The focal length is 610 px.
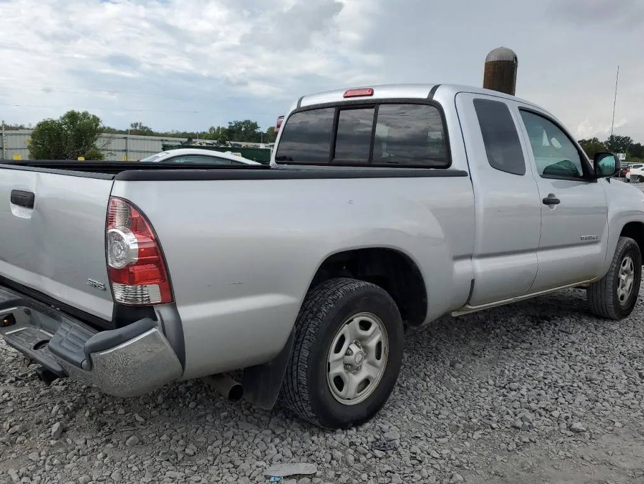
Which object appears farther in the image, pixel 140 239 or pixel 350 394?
pixel 350 394

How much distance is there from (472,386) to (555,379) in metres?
0.63

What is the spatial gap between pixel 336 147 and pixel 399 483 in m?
2.55

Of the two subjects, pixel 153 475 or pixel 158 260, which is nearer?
pixel 158 260

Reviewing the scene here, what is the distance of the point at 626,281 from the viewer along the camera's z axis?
18.9ft

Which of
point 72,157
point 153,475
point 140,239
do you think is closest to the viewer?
point 140,239

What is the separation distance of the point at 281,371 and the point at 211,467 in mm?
589

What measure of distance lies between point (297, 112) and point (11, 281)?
264 cm

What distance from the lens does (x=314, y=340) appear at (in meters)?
3.01

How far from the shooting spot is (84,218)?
255cm

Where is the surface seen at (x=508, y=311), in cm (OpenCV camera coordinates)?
(180, 67, 600)

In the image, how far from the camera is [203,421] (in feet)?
11.2

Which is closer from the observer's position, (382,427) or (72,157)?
(382,427)

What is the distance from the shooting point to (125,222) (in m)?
2.40

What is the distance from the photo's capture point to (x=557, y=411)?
12.4 ft

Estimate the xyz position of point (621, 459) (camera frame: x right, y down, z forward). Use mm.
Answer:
(1560, 1132, 3221)

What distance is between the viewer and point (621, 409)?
12.6ft

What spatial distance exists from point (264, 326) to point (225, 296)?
0.27 metres

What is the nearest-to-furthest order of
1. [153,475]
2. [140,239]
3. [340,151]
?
[140,239] → [153,475] → [340,151]

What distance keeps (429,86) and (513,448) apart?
2333mm

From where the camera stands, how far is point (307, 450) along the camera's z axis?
3169 mm

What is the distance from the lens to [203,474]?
2910 mm

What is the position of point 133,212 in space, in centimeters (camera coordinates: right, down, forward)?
(-74, -12, 239)
